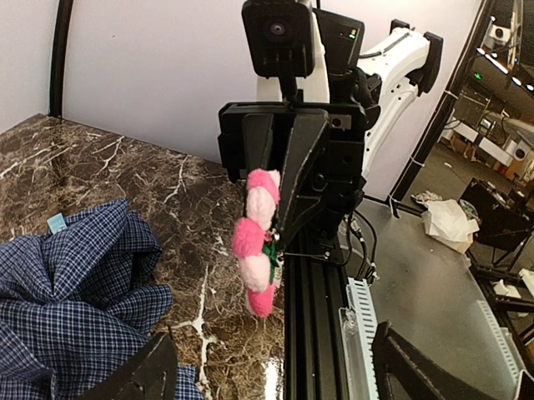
Q1. How far must you still advance to be level with the light-blue tag?
[A] 303 mm
[B] 159 mm
A1. B

Q2. How far do I need to slide sideways to line up with the light-blue tag?
[A] 228 mm left
[B] 228 mm right
A2. A

Q3. you're the gripper. is the cloth at x=80, y=307 less than 280 mm from your fingertips?
[A] No
[B] Yes
A3. B

